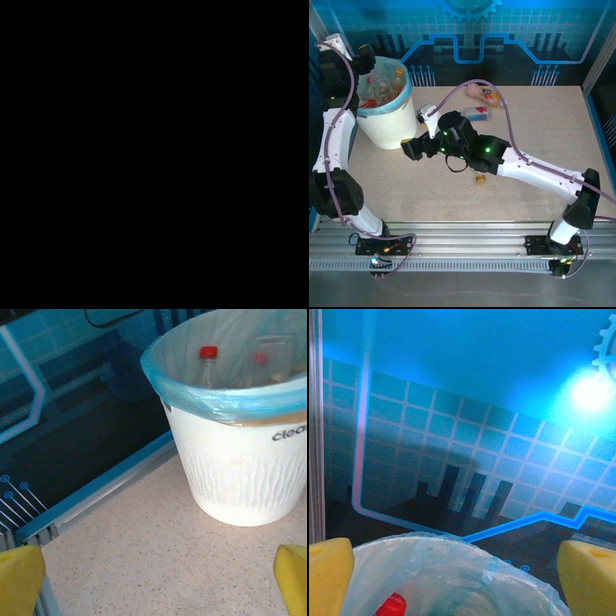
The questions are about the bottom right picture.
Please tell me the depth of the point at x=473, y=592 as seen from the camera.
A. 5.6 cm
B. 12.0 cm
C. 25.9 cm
C.
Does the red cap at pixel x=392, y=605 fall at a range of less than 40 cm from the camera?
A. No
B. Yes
B.
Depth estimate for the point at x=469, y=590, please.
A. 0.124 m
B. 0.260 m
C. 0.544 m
B.
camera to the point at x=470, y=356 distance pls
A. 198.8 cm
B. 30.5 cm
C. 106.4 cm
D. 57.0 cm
B.
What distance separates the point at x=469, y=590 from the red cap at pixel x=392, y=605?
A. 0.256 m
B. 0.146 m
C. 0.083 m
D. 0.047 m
C.
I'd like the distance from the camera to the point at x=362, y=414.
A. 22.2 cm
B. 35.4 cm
B.
